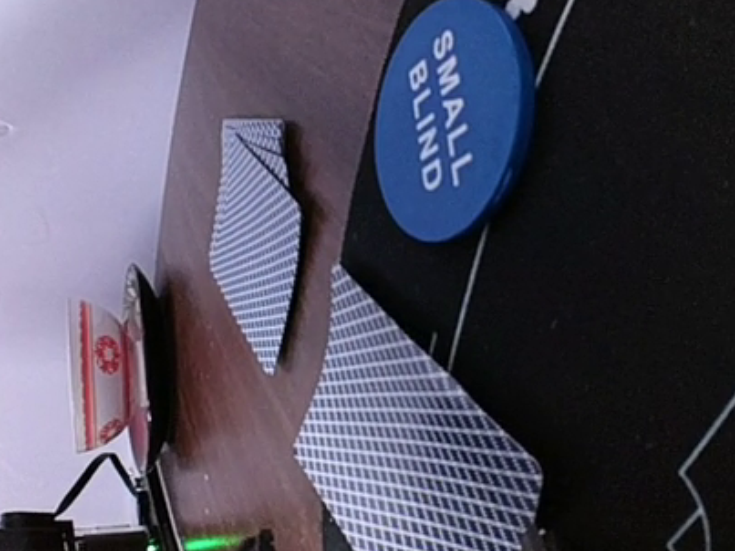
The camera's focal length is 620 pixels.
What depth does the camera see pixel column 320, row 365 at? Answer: 18.0 cm
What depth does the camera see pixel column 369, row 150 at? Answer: 14.7 cm
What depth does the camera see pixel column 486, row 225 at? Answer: 10.9 cm
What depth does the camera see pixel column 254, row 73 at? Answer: 24.4 cm
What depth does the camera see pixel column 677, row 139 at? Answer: 7.3 cm
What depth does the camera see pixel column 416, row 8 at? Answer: 12.8 cm
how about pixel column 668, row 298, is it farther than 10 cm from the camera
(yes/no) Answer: no
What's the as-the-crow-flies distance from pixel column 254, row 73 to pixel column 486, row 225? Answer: 16.9 cm
